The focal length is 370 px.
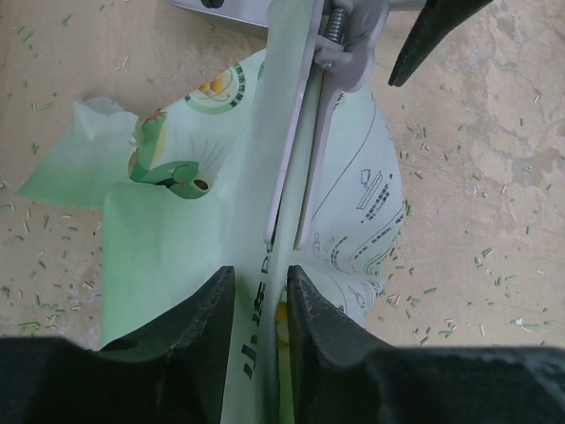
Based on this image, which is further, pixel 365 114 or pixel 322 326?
pixel 365 114

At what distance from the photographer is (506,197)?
0.304 m

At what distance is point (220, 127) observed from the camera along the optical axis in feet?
0.691

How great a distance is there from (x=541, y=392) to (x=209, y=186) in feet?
0.624

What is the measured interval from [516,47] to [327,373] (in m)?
0.369

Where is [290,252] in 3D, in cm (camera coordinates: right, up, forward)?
(0.3, -1.4, 12.6)

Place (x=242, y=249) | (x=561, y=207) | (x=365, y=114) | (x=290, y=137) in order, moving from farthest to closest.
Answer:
(x=561, y=207), (x=365, y=114), (x=242, y=249), (x=290, y=137)

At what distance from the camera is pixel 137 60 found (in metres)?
0.299

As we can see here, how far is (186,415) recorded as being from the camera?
0.072m

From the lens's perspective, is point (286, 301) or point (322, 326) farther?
point (286, 301)

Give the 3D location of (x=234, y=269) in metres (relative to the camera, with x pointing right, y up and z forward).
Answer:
(-0.019, -0.023, 0.145)

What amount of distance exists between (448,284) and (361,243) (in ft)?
0.384

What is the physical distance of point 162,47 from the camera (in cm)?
30.1

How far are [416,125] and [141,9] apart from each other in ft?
0.814

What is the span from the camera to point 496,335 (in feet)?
0.962

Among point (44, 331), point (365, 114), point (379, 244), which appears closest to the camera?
point (365, 114)

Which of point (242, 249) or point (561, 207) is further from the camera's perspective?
point (561, 207)

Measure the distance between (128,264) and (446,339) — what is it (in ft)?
0.827

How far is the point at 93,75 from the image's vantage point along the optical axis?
29.6 centimetres

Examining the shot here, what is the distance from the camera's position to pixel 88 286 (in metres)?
0.281

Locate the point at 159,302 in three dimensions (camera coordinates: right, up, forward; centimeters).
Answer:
(-5.0, -3.7, 14.9)

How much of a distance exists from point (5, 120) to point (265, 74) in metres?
0.252

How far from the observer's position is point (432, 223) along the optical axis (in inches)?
11.77
